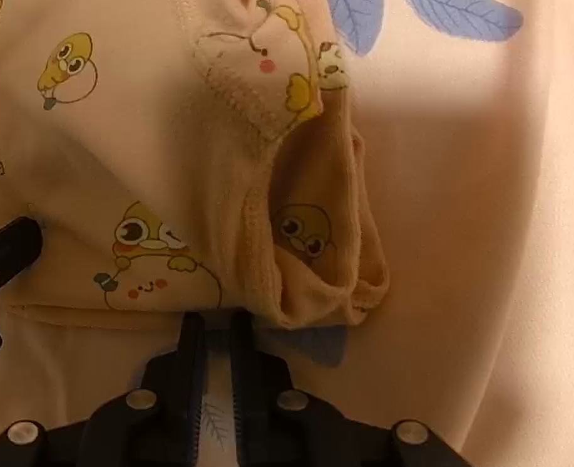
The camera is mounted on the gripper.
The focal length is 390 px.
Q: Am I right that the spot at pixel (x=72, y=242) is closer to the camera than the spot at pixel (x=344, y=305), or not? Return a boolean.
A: False
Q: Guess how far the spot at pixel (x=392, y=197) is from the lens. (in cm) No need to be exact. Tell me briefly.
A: Around 10 centimetres.
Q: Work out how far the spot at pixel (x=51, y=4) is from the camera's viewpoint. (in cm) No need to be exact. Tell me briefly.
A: 10 centimetres or so.
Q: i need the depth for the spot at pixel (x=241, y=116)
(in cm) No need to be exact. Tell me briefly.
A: 8 centimetres, roughly.
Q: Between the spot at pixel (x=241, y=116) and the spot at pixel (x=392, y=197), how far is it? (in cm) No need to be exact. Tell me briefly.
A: Around 5 centimetres, point to point.
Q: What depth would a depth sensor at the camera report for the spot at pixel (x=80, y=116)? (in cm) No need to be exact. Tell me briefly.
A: It's 9 centimetres away.
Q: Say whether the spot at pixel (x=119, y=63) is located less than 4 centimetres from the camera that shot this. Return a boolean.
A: False
